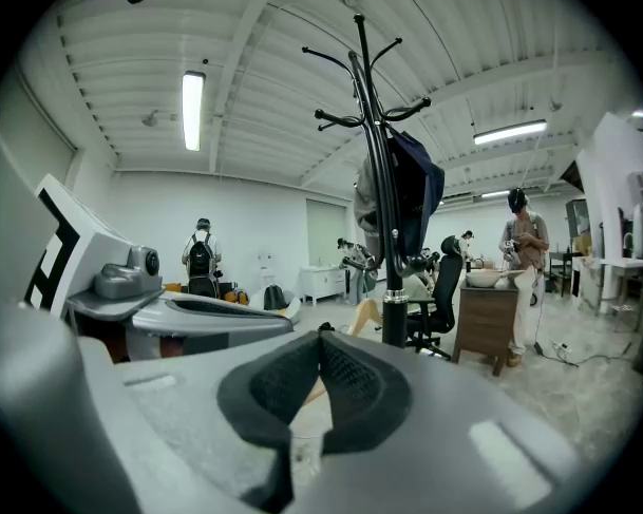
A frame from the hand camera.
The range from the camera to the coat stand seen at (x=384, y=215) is 0.3 m.
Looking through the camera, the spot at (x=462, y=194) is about 3.5 m away.
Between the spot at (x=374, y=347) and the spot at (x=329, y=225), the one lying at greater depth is the spot at (x=329, y=225).
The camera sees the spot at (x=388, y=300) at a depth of 0.3 m.
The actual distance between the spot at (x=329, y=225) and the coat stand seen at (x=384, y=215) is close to 4.1 m.
